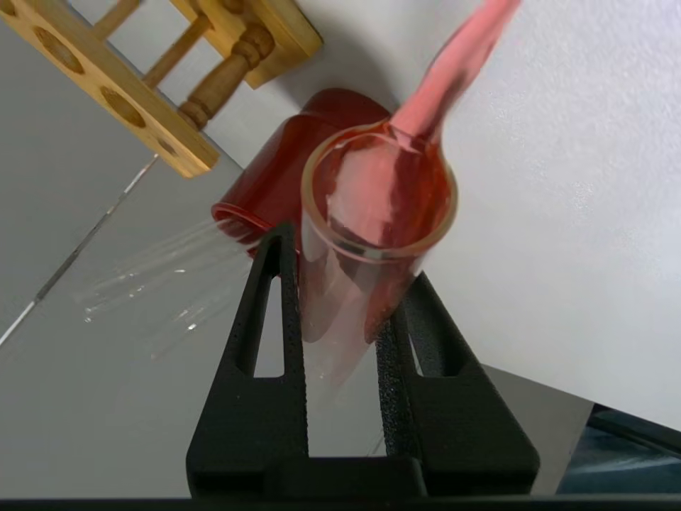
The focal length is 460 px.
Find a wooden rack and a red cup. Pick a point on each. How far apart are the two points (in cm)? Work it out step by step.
Wooden rack: at (259, 30), depth ≈ 21.5 cm
Red cup: at (259, 203), depth ≈ 21.1 cm
Offset in the image plane ≈ 8.2 cm
Depth offset = 21.5 - 21.1 = 0.4 cm
Total distance = sqrt(offset in the image plane^2 + depth offset^2) = sqrt(8.2^2 + 0.4^2) = 8.2 cm
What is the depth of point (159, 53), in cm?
33.5
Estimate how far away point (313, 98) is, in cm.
25.1
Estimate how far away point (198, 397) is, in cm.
44.1
